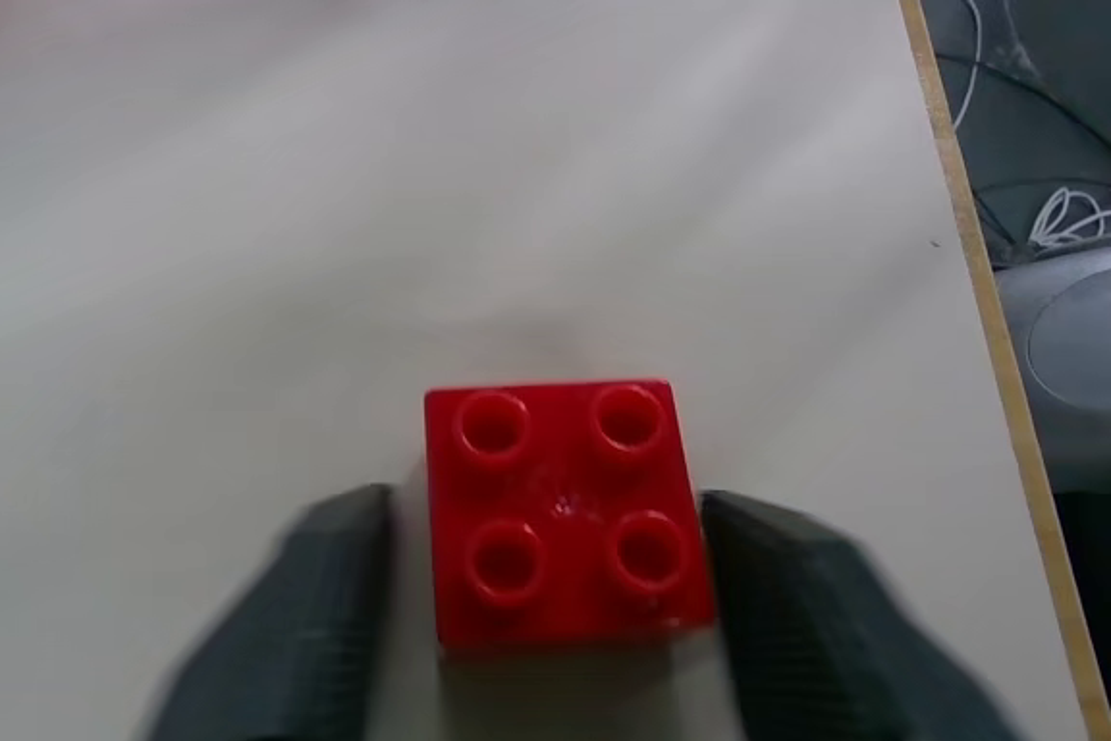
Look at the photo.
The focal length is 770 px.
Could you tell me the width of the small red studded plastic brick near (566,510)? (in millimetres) Maybe 32 millimetres.
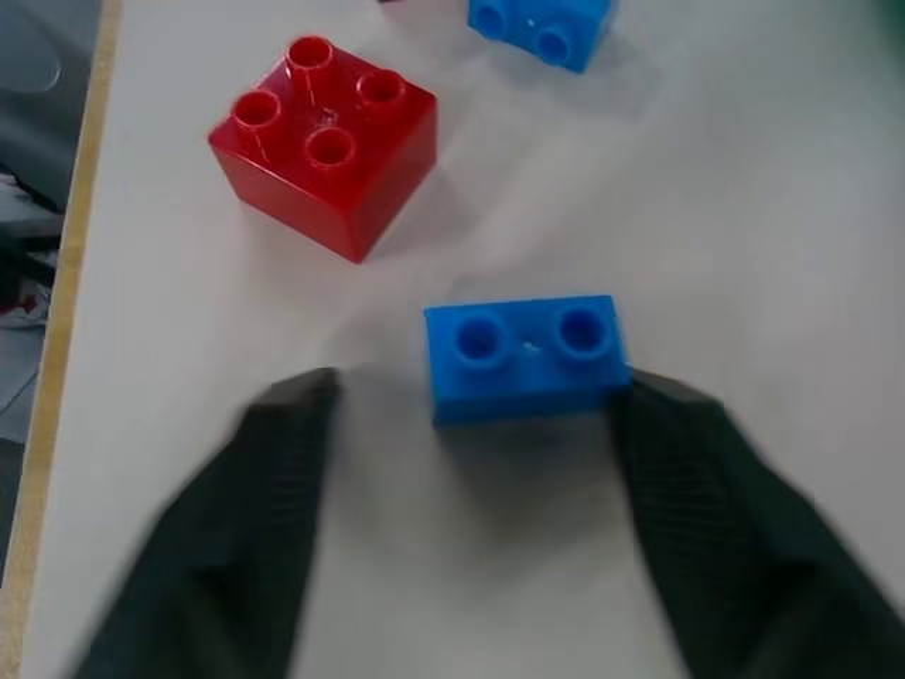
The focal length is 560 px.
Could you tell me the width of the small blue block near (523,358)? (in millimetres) Maybe 21 millimetres.
